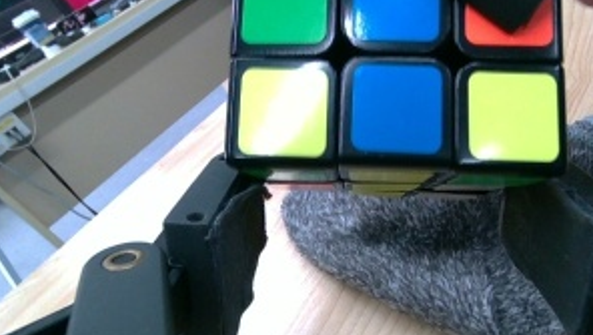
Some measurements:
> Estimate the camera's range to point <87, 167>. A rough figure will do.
Approx. 1.5 meters
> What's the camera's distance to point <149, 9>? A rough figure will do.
Approx. 1.6 meters
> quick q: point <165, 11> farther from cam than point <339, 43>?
Yes
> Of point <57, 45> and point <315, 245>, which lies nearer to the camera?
Point <315, 245>
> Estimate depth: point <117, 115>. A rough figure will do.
Approx. 1.6 meters
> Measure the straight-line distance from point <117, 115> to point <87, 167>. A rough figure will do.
Approx. 0.2 meters
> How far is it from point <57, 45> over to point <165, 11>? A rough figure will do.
Approx. 0.4 meters
